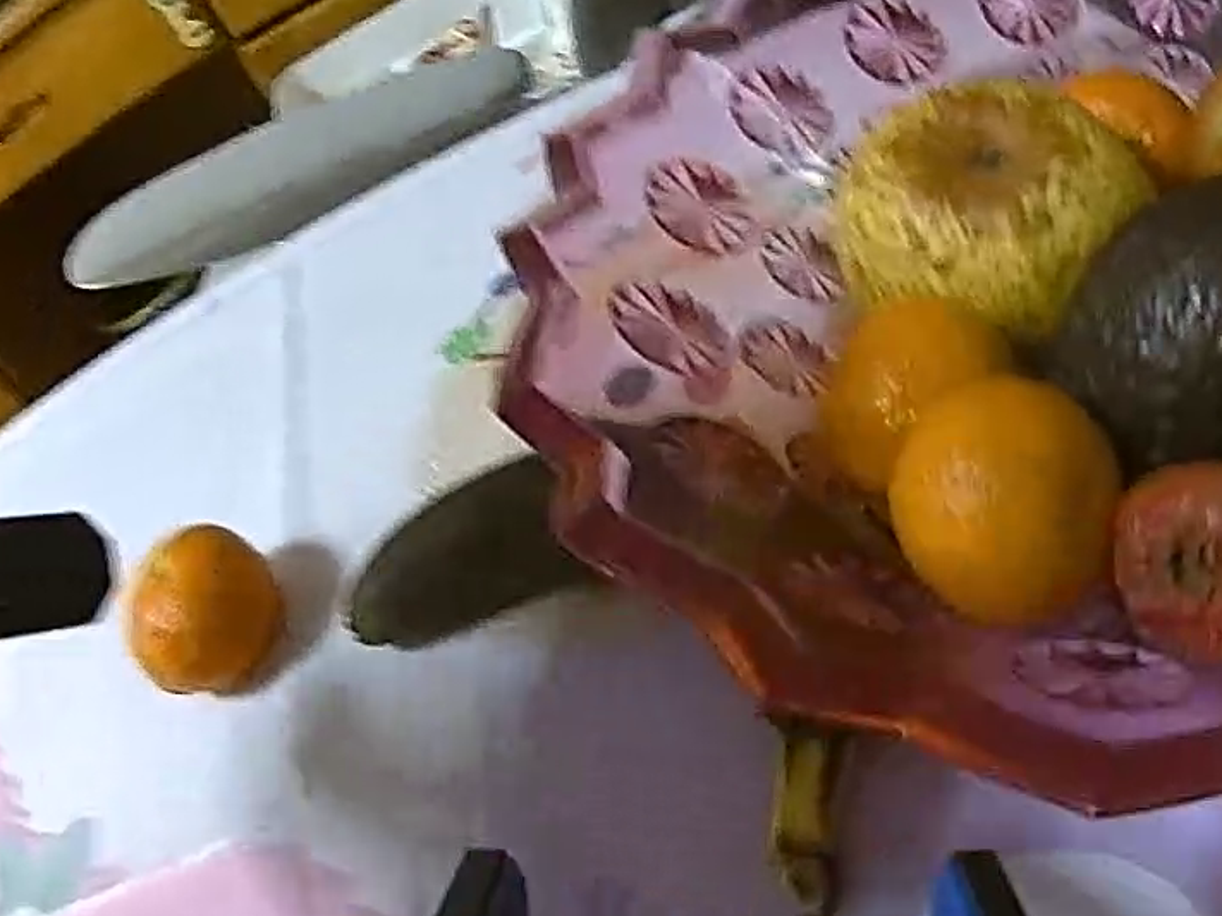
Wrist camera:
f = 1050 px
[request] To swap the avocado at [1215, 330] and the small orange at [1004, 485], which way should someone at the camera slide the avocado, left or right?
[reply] Left
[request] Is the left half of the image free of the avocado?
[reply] Yes
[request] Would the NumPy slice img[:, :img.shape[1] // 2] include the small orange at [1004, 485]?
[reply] No
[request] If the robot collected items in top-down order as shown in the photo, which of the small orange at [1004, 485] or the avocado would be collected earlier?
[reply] The avocado
